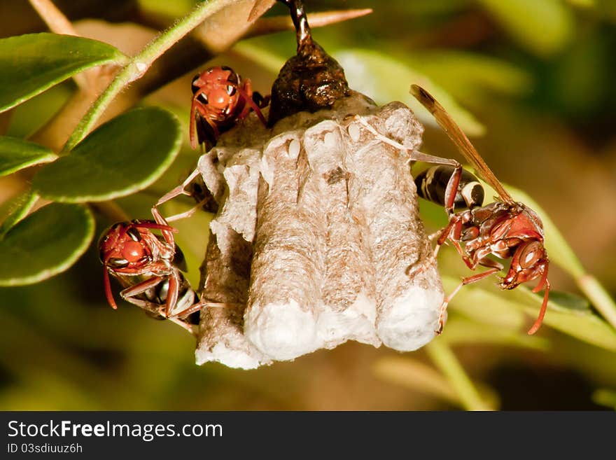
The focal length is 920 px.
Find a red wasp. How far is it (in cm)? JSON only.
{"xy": [488, 223], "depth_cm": 7.2}
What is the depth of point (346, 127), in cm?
6.5
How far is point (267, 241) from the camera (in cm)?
6.1
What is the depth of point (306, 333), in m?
0.057
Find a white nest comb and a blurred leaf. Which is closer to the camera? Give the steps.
White nest comb: pixel (316, 238), depth ~ 6.1 cm
Blurred leaf: pixel (398, 84), depth ~ 8.4 cm
Compare the depths: 6.1 < 8.4
Closer to the camera: white nest comb
